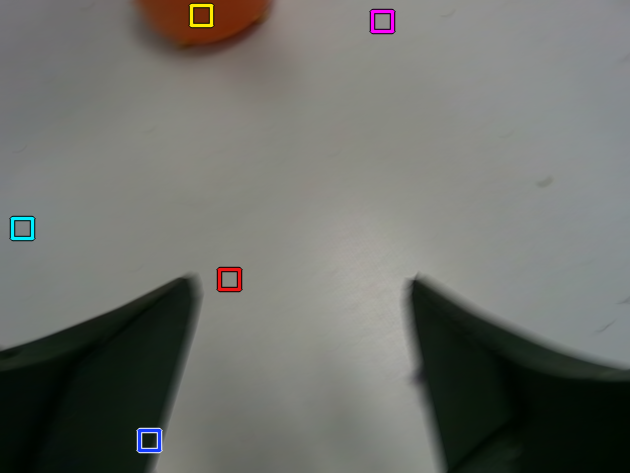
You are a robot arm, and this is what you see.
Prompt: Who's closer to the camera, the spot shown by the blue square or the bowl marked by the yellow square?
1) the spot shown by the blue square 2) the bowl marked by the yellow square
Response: 1)

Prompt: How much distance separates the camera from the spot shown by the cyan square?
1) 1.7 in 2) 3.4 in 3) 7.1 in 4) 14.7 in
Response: 4)

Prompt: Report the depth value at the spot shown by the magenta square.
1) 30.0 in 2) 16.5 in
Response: 2)

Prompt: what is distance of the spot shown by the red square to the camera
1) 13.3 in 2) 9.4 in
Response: 1)

